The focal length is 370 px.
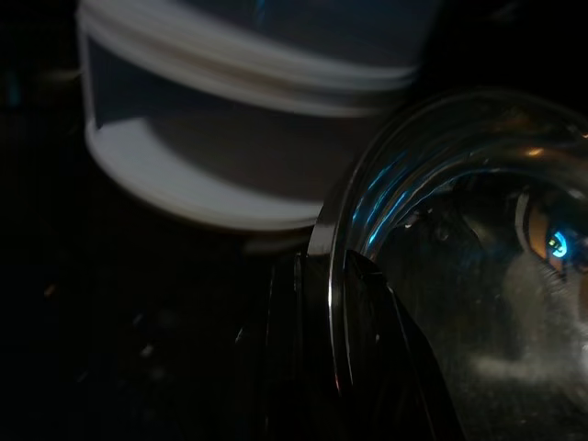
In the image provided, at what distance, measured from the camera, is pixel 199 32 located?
194 mm

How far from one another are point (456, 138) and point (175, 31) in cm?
15.0

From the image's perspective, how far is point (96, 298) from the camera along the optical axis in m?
0.204

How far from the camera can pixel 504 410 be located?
0.133 meters

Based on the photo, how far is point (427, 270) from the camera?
0.474 ft

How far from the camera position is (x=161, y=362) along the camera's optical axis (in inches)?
7.43

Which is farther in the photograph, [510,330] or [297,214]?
[297,214]

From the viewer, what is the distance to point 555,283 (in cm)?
16.3

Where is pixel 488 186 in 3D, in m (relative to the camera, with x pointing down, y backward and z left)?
(-0.015, -0.162, -0.085)

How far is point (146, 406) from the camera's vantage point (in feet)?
0.564

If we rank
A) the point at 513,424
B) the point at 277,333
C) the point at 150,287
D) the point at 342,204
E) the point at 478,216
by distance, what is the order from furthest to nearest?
the point at 150,287, the point at 478,216, the point at 513,424, the point at 342,204, the point at 277,333

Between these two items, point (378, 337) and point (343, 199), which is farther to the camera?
point (343, 199)

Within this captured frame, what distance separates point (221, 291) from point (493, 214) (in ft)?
0.508

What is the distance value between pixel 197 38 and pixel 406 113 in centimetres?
12.7

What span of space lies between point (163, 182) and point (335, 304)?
0.207 m

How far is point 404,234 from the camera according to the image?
0.479 ft

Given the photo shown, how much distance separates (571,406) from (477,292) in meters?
0.056

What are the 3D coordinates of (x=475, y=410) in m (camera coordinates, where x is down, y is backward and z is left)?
(0.067, -0.128, -0.063)

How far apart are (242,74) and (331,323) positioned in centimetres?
14.6

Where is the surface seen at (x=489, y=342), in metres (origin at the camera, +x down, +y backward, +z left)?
(0.048, -0.143, -0.076)

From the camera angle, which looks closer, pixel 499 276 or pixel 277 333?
pixel 277 333

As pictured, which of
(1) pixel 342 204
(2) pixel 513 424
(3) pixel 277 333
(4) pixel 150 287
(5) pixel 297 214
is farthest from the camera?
(5) pixel 297 214

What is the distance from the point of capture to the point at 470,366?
5.33 inches
